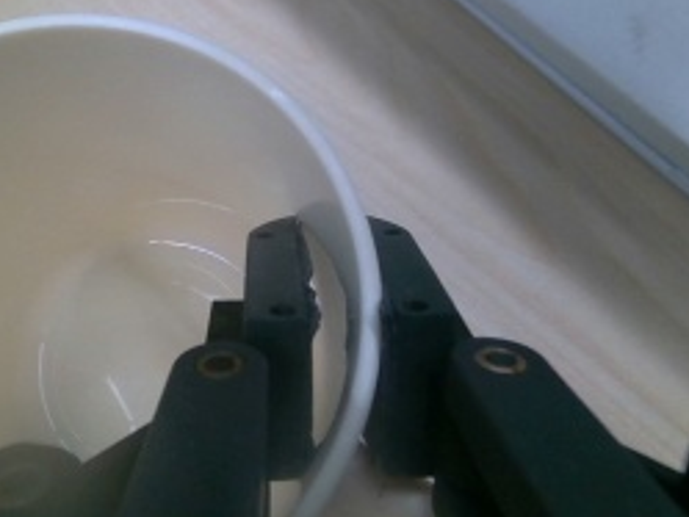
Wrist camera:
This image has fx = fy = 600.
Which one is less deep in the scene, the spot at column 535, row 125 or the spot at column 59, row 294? the spot at column 59, row 294
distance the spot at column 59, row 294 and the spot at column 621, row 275 approximately 6.2 inches
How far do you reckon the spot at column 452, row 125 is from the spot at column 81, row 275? approximately 4.7 inches
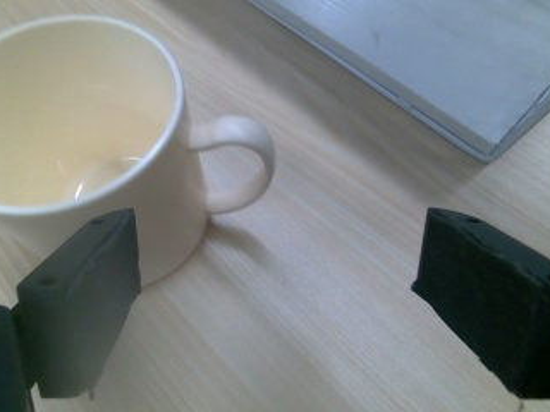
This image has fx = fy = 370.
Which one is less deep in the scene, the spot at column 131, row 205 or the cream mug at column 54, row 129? the spot at column 131, row 205
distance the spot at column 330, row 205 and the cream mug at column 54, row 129 approximately 5.6 inches
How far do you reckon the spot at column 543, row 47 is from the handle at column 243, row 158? approximately 8.0 inches
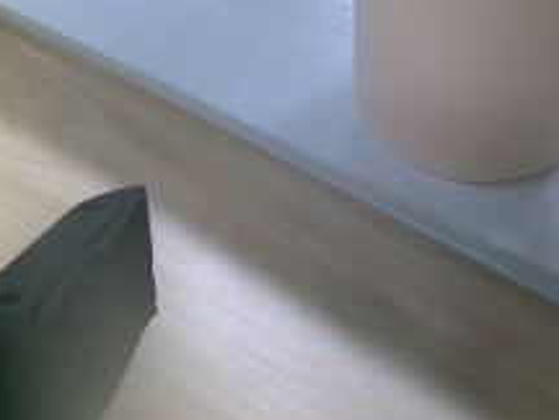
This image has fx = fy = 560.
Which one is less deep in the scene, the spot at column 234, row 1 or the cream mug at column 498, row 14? the cream mug at column 498, row 14
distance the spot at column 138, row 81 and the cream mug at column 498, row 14 approximately 6.6 inches
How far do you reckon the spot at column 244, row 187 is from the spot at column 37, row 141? approximately 3.9 inches
